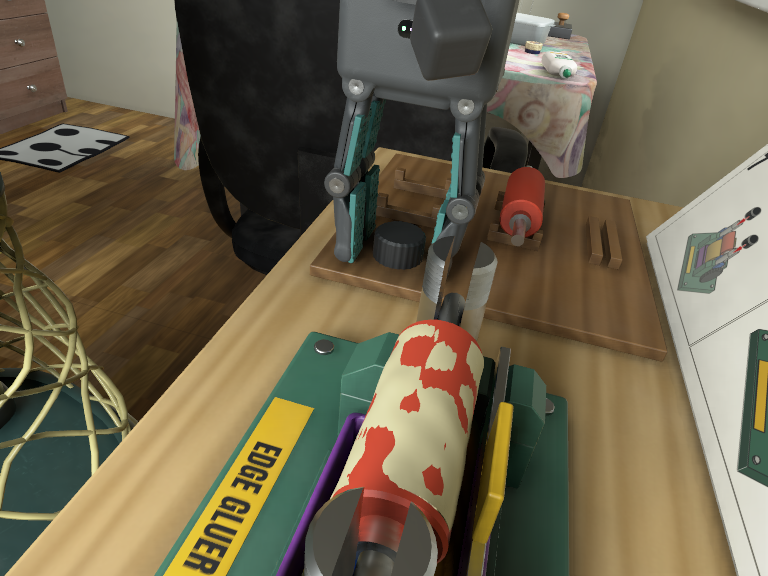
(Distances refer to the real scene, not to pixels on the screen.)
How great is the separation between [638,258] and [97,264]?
5.556 feet

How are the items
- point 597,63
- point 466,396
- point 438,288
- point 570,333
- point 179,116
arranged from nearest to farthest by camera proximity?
point 466,396 → point 438,288 → point 570,333 → point 179,116 → point 597,63

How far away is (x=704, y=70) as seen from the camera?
1102 millimetres

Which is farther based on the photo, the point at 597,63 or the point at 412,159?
the point at 597,63

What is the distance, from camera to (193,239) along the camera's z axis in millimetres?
1857

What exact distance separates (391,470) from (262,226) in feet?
3.165

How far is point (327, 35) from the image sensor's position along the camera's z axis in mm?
673

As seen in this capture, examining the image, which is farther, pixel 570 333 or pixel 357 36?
pixel 570 333

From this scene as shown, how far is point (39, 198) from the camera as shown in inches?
78.09

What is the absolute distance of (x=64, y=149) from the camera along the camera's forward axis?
7.691ft

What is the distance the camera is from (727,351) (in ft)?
0.876

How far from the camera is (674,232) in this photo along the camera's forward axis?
38.1 cm

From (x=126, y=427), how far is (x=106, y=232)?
125.6 centimetres

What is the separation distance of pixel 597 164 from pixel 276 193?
1.672m

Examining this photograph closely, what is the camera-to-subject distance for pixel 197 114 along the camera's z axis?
2.632ft

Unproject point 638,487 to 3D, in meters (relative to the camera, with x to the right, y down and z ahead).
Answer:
(0.108, 0.085, 0.227)

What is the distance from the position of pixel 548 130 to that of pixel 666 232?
814 mm

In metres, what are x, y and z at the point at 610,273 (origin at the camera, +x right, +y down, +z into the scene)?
(0.150, -0.010, 0.355)

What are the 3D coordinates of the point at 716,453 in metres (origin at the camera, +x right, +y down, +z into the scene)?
(0.146, 0.072, 0.234)

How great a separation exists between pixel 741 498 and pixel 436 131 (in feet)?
1.916

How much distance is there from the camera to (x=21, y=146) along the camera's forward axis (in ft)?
7.617

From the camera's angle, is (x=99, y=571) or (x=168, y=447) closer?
(x=99, y=571)

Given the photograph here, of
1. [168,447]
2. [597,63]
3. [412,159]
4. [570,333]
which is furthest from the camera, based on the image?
[597,63]
